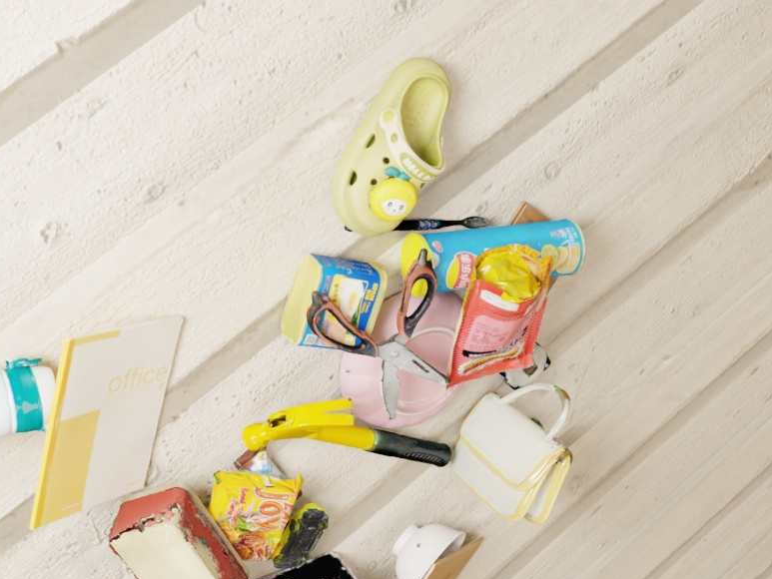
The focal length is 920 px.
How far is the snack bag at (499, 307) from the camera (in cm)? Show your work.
Edges: (514, 244), (504, 377)
Physical size across the view ~ 15.3 cm
Size in pixels = sqrt((514 - 504)**2 + (377 - 244)**2) = 133 px
Distance from the camera = focal length * physical size / size in pixels = 920 * 15.3 / 133 = 105.8 cm
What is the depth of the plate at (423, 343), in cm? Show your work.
Edges: (398, 294), (398, 428)
Physical size across the view ~ 16.2 cm
Size in pixels = 428 - 294 = 134 px
Distance from the camera = focal length * physical size / size in pixels = 920 * 16.2 / 134 = 111.2 cm
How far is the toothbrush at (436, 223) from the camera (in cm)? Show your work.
Edges: (397, 225), (490, 222)
Physical size across the view ~ 10.4 cm
Size in pixels = sqrt((490 - 397)**2 + (225 - 222)**2) = 93 px
Distance from the camera = focal length * physical size / size in pixels = 920 * 10.4 / 93 = 102.9 cm
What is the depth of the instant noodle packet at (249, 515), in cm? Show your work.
Edges: (207, 506), (295, 506)
Physical size across the view ~ 10.0 cm
Size in pixels = 295 - 207 = 88 px
Distance from the camera = focal length * physical size / size in pixels = 920 * 10.0 / 88 = 104.5 cm
